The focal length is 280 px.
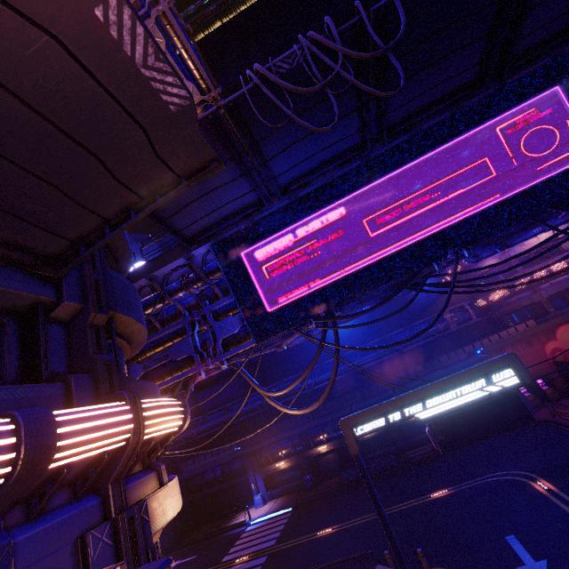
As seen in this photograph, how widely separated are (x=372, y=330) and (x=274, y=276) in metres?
44.3

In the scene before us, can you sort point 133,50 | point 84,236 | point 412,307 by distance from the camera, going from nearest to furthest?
point 133,50 → point 84,236 → point 412,307

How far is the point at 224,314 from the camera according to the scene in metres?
12.5

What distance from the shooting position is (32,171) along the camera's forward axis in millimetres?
4250

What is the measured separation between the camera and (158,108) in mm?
4098

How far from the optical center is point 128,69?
356cm

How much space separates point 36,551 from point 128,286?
5718 millimetres

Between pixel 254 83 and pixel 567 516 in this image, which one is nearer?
pixel 254 83

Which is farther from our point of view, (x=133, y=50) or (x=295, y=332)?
(x=295, y=332)

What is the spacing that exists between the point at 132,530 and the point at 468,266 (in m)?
36.8

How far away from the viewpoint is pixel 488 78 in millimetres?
9484

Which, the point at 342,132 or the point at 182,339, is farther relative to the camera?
the point at 182,339

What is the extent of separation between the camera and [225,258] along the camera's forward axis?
1131 cm

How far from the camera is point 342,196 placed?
10.5 m

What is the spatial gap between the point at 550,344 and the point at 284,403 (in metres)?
26.6

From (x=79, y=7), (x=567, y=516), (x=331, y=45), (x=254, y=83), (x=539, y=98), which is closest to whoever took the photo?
(x=79, y=7)

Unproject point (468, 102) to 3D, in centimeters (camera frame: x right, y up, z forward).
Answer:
(649, 643, 1005)

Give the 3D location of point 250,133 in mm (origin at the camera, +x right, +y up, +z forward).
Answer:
(-1034, 4552, 8594)

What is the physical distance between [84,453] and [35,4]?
18.1 feet

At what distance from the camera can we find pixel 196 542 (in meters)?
27.5

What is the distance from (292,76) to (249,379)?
1038 centimetres

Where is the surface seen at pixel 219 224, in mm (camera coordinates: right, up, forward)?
(-2618, 2404, 11398)

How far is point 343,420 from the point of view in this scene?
8641mm
